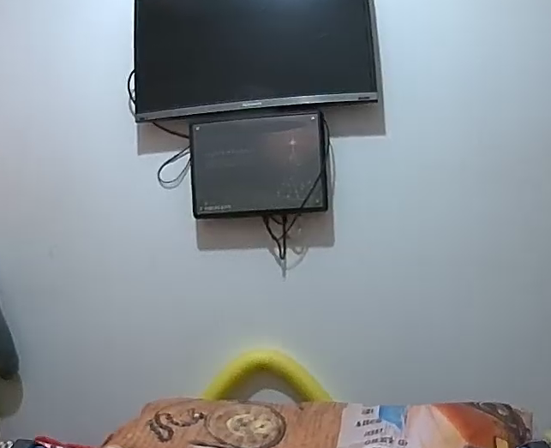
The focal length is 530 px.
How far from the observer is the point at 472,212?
1514mm

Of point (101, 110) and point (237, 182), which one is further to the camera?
point (101, 110)

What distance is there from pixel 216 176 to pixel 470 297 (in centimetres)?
83.7

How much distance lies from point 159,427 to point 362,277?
2.973ft

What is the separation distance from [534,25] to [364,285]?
1017 millimetres

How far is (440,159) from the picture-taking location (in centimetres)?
152.6

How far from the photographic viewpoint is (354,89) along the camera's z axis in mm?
1493

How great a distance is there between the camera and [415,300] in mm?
1536

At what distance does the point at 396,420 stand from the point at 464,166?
3.138 ft

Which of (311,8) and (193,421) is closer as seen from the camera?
(193,421)

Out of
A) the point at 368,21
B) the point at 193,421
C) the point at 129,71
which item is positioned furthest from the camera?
the point at 129,71

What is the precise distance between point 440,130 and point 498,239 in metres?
0.369

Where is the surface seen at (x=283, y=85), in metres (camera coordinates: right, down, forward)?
(0.022, -0.407, 1.514)

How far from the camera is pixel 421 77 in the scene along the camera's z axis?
1.533 meters

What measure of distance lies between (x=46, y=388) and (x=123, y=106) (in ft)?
3.296

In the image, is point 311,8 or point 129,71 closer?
point 311,8

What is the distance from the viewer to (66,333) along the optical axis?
1.671 m

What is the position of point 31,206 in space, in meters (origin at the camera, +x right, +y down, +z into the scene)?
(-0.835, -0.079, 1.687)

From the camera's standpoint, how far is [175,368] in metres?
1.627

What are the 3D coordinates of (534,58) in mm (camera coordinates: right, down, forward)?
(808, -549, 1486)

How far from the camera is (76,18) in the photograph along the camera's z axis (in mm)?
1672

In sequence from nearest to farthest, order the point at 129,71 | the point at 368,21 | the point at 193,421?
the point at 193,421 → the point at 368,21 → the point at 129,71

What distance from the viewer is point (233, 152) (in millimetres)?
1523
